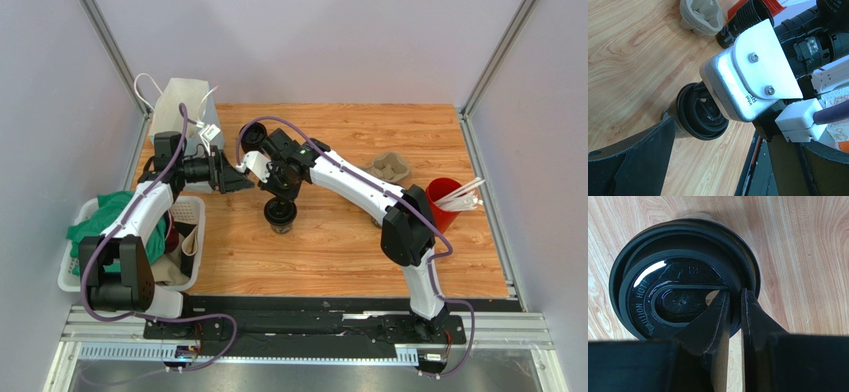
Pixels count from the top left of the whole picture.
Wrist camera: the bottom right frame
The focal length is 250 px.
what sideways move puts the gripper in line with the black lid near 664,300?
0.040 m to the left.
